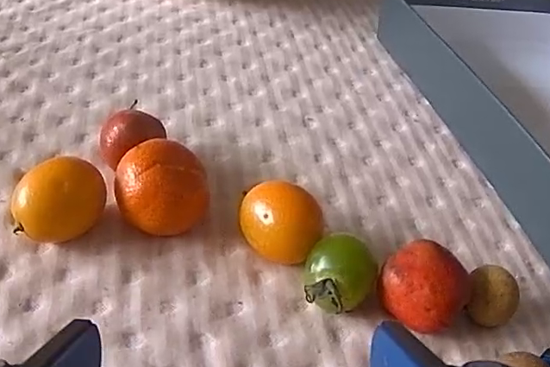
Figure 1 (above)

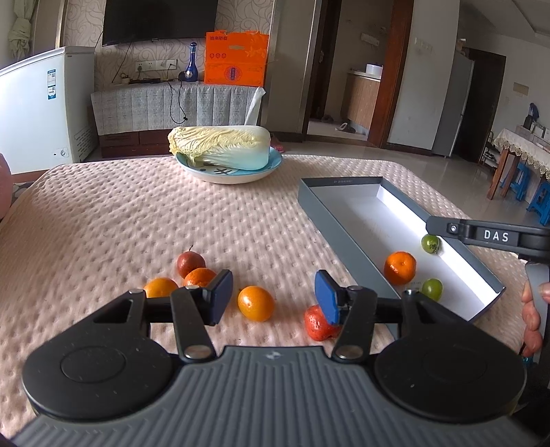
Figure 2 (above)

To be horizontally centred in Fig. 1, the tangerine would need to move right.
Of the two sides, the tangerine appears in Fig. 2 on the right.
